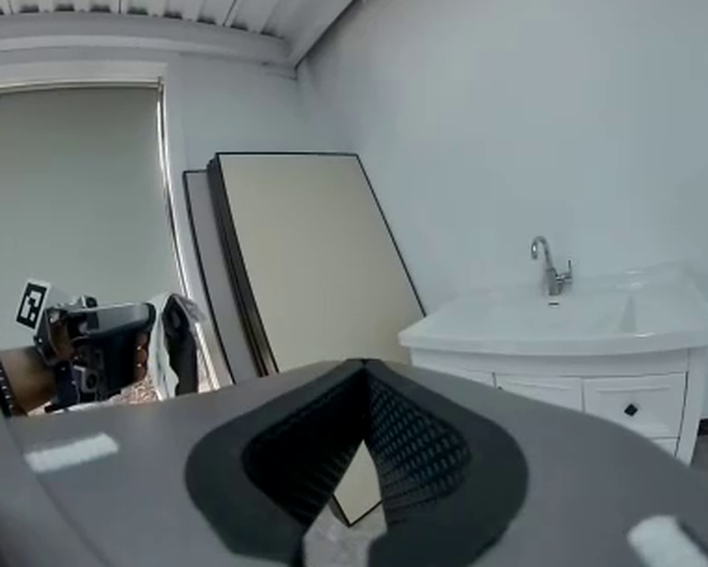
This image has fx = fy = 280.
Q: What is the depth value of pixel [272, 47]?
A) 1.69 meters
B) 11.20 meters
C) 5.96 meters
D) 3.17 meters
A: A)
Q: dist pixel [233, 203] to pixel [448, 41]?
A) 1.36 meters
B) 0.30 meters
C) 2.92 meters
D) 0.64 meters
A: A)
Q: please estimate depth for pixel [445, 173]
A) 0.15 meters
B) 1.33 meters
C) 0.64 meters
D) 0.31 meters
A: B)
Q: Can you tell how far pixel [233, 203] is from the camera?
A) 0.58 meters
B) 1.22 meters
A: B)
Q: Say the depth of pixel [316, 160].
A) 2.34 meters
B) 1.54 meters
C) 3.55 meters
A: B)
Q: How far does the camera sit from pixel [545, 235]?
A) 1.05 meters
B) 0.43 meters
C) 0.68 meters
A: A)
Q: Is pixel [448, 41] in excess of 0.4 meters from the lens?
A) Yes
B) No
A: A)
